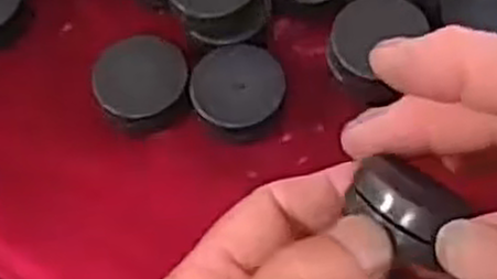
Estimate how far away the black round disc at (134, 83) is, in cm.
31.2
